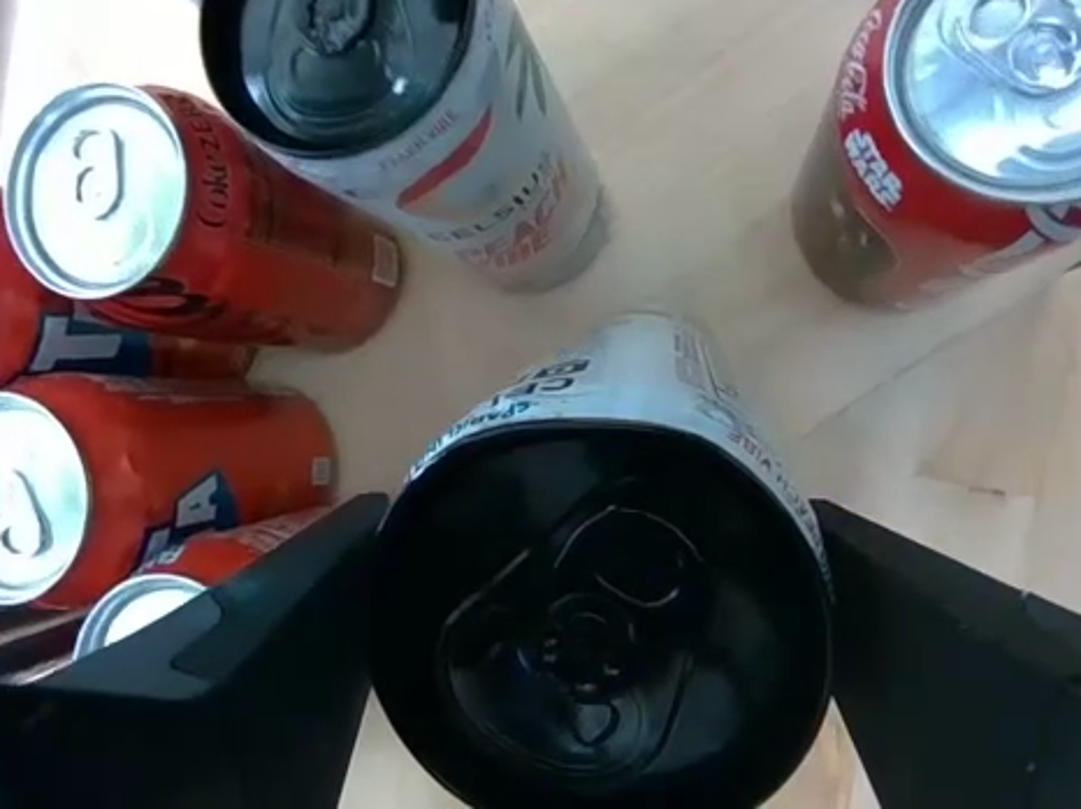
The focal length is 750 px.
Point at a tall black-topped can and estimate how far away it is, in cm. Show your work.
Pixel: (601, 603)
Edges: (375, 557), (825, 562)
Apparent size = √((825 - 375)² + (562 - 557)²) = 450 px
True size ≈ 5.2 cm
Distance = focal length × true size / apparent size = 750 × 5.2 / 450 = 8.7 cm
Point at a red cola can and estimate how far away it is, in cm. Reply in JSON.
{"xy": [82, 464], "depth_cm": 18.5}
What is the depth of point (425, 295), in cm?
29.4
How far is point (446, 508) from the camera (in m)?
0.090
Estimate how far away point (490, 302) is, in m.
0.288
